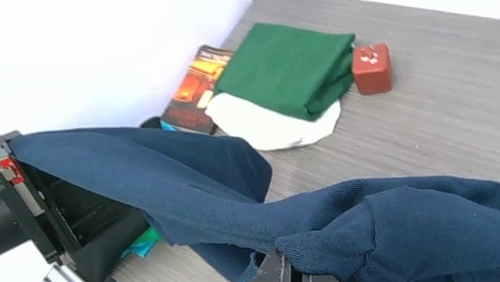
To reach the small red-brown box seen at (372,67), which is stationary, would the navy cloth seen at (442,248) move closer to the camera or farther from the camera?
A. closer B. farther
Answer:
B
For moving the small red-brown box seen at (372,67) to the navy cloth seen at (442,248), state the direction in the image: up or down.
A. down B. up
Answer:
A
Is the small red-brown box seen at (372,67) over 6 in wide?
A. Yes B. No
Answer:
B
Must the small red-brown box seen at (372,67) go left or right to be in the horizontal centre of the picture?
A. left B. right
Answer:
A
